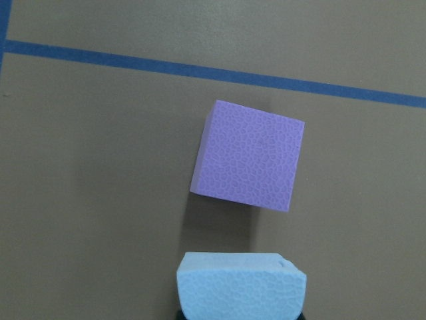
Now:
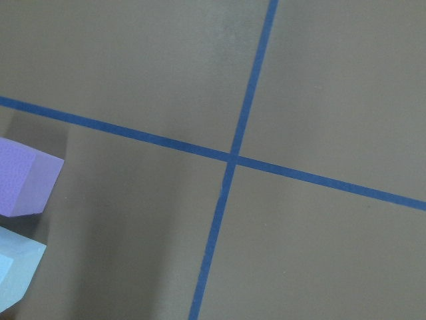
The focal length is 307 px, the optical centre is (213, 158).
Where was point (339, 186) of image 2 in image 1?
out of view
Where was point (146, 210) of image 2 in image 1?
[368, 180]
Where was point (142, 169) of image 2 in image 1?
[355, 133]
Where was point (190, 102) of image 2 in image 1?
[391, 46]
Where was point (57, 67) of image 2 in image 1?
[234, 22]
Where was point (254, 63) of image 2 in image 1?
out of view
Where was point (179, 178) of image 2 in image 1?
[396, 137]
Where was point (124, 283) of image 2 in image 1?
[361, 269]
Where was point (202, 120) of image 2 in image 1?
[406, 66]
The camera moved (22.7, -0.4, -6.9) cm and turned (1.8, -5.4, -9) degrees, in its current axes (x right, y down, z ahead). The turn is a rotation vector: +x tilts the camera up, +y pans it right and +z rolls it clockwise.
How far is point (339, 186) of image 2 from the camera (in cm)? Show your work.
Match in image 1: out of view, so can't triangulate
Estimated depth ≈ 33.9 cm
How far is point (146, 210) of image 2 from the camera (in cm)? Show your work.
Match in image 1: (368, 180)
Lens distortion: small
With the camera's turn undone = (368, 180) rotated by (-1.8, 5.4, 9) degrees = (400, 219)
Shift in x = 400 - 146 = 254 px
Pixels from centre = 400 - 213 = 187 px
Depth = (focal length × move right - pixels from centre × move ahead) / shift = (307 × 22.7 - 187 × (-6.9)) / 254 = (6968.9 - (-1290.3)) / 254 = 8259.2 / 254 = 32.5 cm
